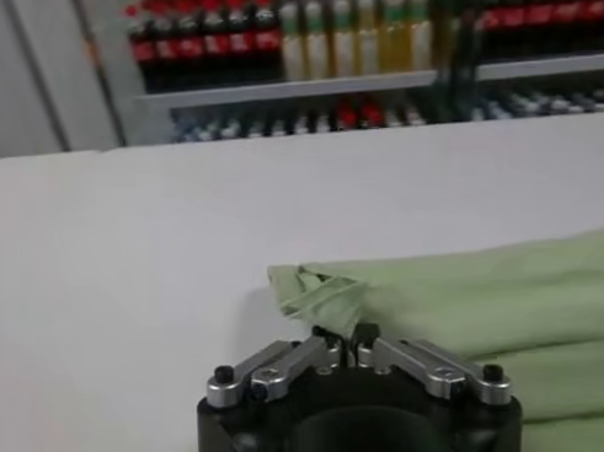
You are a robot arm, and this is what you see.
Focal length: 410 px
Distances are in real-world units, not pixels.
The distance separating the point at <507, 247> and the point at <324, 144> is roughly 0.27 m.
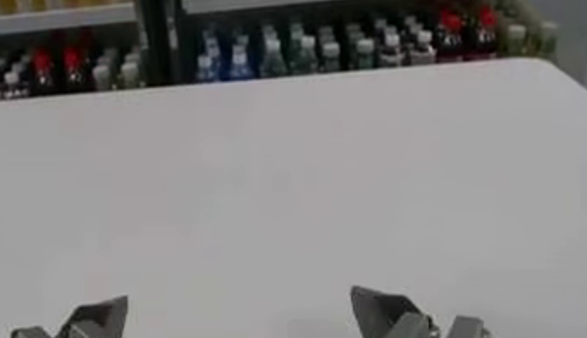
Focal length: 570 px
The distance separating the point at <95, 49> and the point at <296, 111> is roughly 1.04 m.
